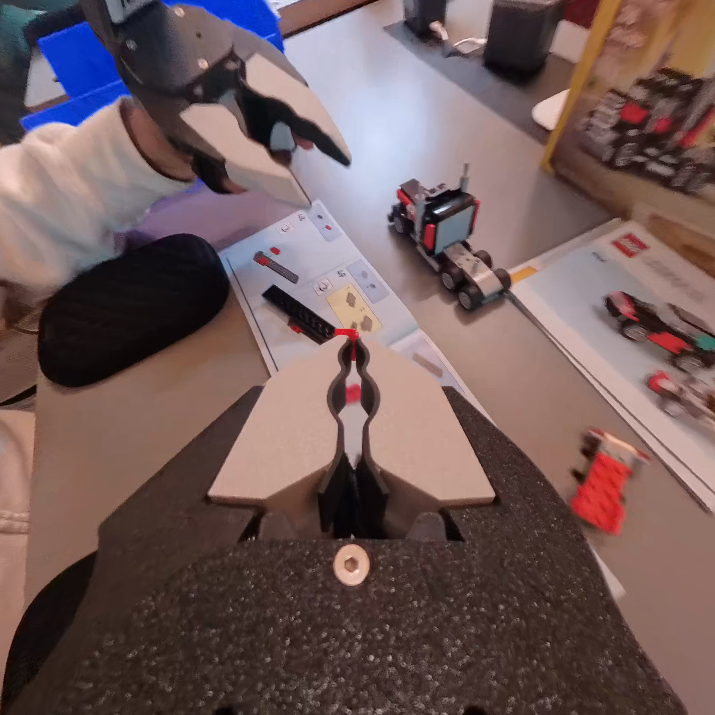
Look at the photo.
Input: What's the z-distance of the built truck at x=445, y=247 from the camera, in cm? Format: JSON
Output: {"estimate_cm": 25.6}
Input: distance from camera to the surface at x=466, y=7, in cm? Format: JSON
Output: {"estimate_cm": 47.9}
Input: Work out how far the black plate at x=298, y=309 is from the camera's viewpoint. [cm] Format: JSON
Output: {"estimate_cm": 26.9}
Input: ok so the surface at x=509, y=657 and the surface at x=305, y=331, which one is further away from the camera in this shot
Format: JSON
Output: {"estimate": "surface at x=305, y=331"}
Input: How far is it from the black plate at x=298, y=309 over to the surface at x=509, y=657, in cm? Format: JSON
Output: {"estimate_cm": 25.4}
